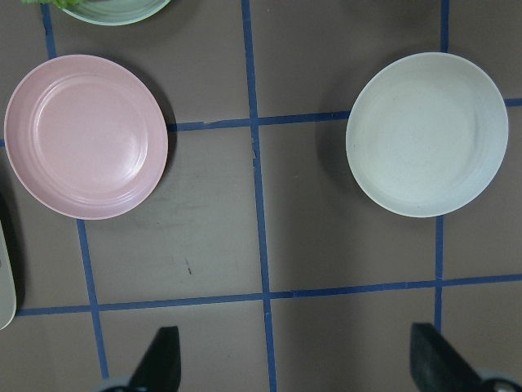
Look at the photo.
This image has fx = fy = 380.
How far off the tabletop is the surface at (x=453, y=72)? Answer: 1.9 centimetres.
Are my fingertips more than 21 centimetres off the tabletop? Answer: Yep.
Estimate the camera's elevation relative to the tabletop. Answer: 49.5 centimetres.
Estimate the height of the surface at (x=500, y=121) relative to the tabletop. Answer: 2.1 centimetres.
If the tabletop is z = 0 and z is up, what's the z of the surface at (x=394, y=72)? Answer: 1.9 centimetres.
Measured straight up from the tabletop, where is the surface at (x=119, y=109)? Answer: 0.0 centimetres.
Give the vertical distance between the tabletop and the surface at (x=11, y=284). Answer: 1.5 centimetres.
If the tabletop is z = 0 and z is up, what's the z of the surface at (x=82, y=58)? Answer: 1.7 centimetres.
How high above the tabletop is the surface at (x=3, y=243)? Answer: 1.7 centimetres.
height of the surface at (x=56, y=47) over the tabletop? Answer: 0.0 centimetres.
